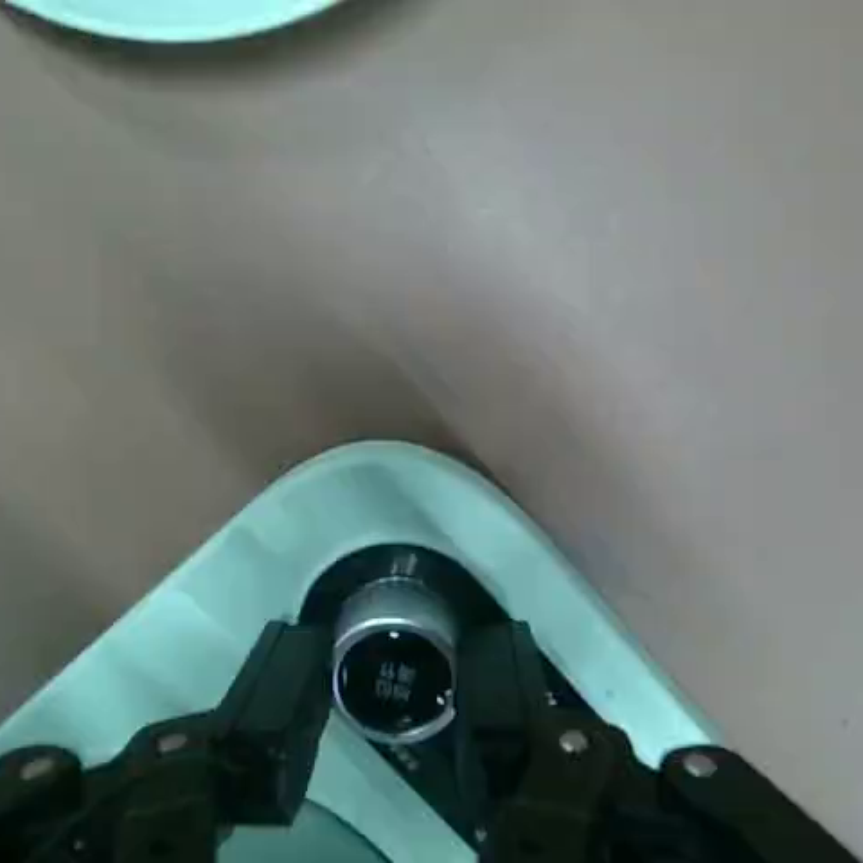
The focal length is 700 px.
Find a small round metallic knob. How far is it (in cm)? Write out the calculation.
Pixel: (394, 646)
Opposite edges: (394, 578), (394, 743)
Size in pixels = 743 − 578 = 165 px
Physical size ≈ 3.7 cm
Depth = focal length × physical size / size in pixels = 700 × 3.7 / 165 = 15.7 cm
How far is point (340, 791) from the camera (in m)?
0.184
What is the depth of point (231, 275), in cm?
21.4
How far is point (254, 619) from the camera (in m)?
0.177
